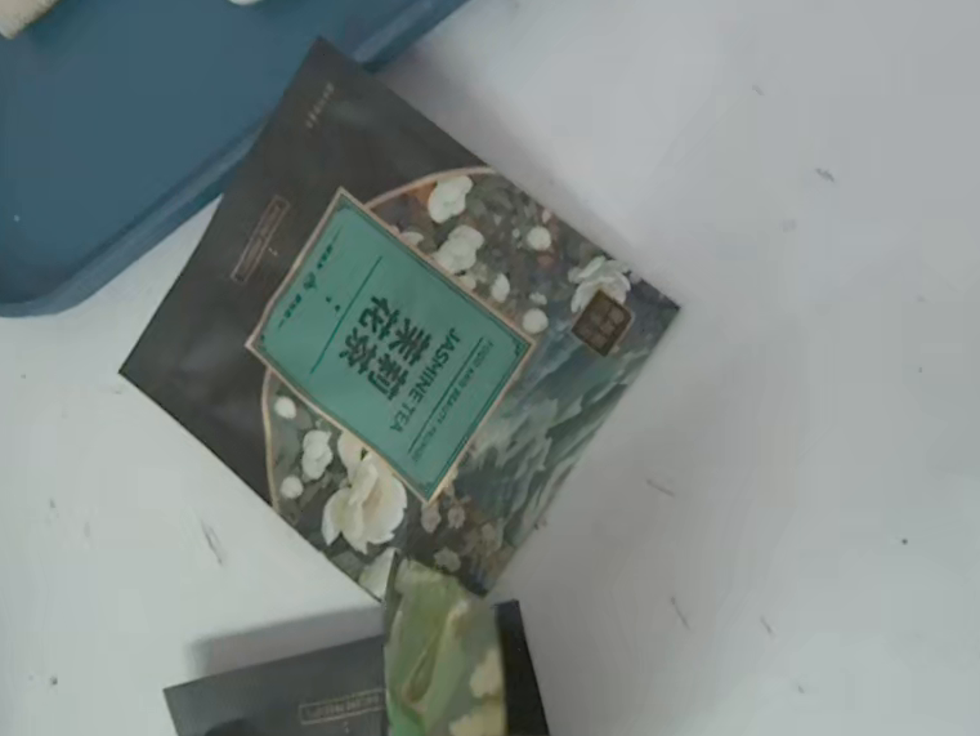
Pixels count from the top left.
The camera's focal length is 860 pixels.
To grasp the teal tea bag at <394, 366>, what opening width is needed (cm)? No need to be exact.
Best guess: 9 centimetres.
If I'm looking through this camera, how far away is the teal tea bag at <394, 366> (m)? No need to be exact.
That's 0.18 metres.
